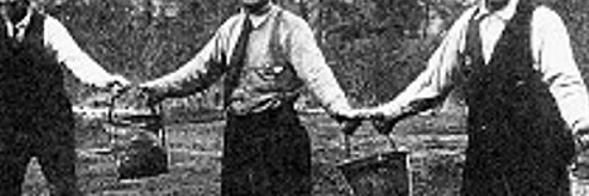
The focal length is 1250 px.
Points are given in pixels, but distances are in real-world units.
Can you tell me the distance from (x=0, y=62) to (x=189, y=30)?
10.3 meters

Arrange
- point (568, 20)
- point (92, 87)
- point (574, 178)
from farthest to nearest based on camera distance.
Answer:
point (568, 20)
point (92, 87)
point (574, 178)

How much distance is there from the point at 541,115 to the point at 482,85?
9.7 inches

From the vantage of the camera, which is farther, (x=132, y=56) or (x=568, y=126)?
(x=132, y=56)

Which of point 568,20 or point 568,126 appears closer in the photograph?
point 568,126

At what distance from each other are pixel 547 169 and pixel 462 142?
26.5 feet

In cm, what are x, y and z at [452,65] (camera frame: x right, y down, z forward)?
(60, -13, 476)

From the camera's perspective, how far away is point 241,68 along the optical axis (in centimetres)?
494

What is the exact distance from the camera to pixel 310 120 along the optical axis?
1496 centimetres

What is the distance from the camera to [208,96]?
15667mm

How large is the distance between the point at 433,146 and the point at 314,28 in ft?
14.9

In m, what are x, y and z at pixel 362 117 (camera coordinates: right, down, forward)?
(0.27, 0.08, 4.92)

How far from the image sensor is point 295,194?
499cm

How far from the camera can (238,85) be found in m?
4.95

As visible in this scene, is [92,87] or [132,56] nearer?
[92,87]

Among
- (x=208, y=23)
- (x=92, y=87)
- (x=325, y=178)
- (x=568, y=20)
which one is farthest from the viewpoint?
(x=208, y=23)

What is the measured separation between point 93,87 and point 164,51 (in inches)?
344

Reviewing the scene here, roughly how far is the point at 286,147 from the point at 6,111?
4.62 ft

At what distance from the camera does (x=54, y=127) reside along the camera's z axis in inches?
221

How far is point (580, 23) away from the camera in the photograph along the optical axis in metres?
13.3

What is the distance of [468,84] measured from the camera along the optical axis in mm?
4687

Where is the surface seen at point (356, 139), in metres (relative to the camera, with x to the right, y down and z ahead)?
(0.66, 0.44, 13.19)

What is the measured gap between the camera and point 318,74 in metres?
4.88
